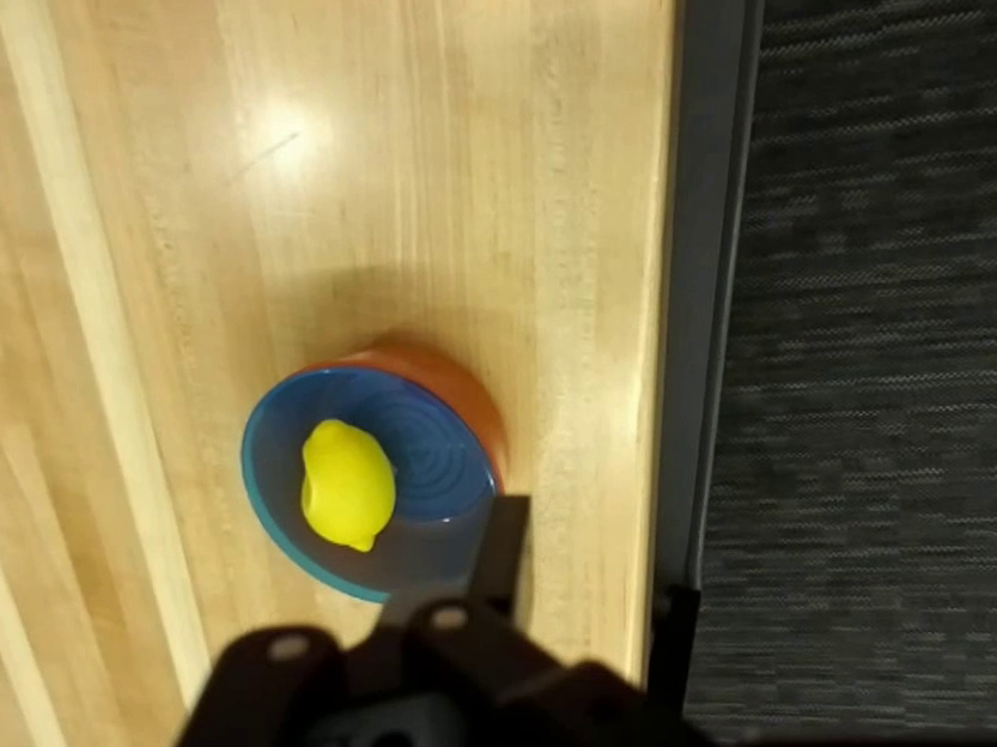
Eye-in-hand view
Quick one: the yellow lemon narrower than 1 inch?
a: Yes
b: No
b
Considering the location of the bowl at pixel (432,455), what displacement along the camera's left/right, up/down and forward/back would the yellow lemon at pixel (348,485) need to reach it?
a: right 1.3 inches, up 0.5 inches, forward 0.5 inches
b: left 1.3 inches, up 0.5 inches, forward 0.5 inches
a
